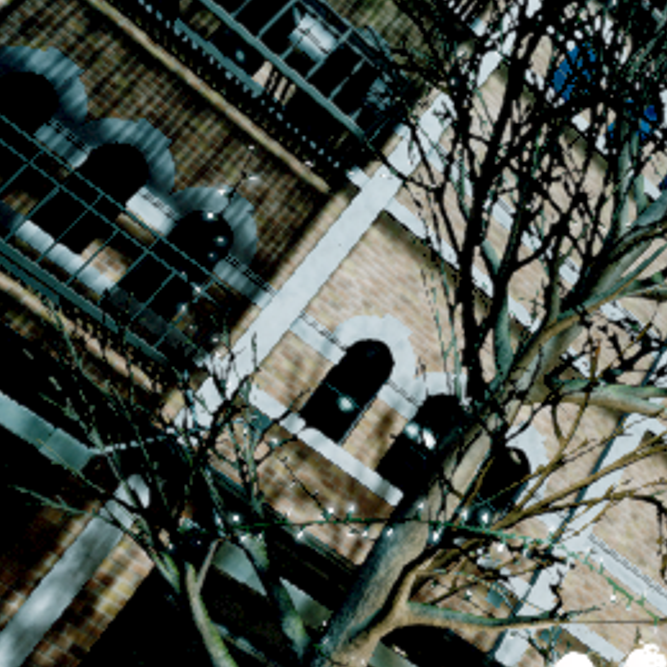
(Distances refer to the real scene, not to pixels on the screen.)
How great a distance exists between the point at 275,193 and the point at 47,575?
4089mm

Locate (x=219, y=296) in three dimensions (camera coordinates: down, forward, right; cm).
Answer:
(-36, 848, -101)

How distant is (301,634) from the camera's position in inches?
178

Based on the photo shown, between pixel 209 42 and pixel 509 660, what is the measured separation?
7057mm

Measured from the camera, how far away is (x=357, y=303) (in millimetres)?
8785

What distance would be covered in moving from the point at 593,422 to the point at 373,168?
3834 mm

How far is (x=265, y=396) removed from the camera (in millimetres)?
8333

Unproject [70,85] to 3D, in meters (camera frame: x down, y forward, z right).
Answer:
(-2.33, 8.47, -2.34)

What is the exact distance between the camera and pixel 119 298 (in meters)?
8.19

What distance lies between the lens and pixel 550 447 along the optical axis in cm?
902

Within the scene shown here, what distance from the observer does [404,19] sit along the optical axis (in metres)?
9.45

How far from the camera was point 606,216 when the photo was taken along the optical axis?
969 centimetres

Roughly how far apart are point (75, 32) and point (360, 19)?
113 inches

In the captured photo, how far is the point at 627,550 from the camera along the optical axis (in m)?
9.04

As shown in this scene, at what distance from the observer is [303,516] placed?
8.31 m

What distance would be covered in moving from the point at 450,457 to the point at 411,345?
429 centimetres

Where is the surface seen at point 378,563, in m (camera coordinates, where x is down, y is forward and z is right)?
(1.24, 4.45, 0.28)
